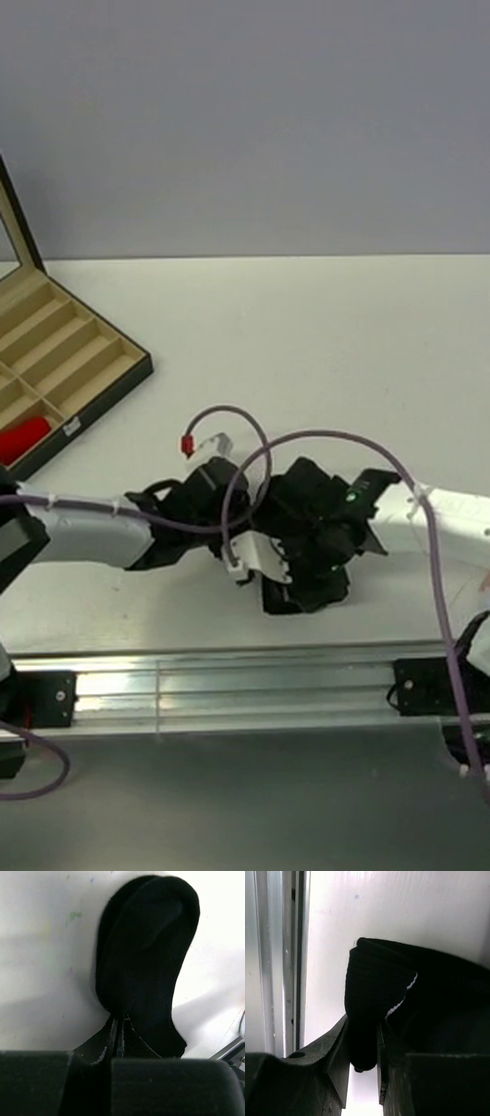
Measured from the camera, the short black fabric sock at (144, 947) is 14.1 cm away.
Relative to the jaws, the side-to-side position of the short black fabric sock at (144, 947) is 1.7 cm to the right.
